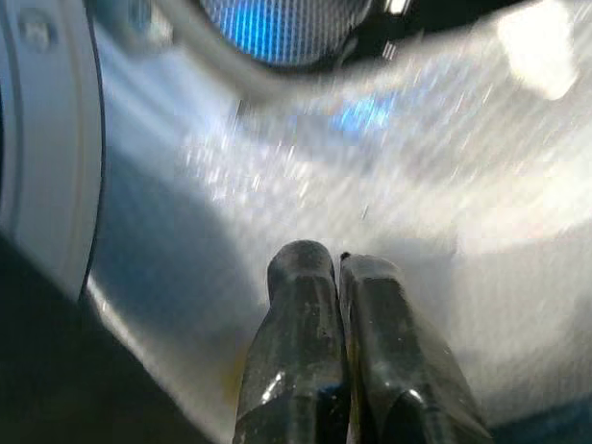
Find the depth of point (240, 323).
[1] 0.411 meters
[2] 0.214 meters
[2] 0.214 meters
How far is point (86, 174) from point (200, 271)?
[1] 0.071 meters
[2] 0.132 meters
[1] 0.071 meters
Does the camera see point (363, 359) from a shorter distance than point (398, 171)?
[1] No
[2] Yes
[2] Yes
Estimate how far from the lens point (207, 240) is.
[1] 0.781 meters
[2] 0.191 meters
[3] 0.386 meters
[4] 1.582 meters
[2] 0.191 meters
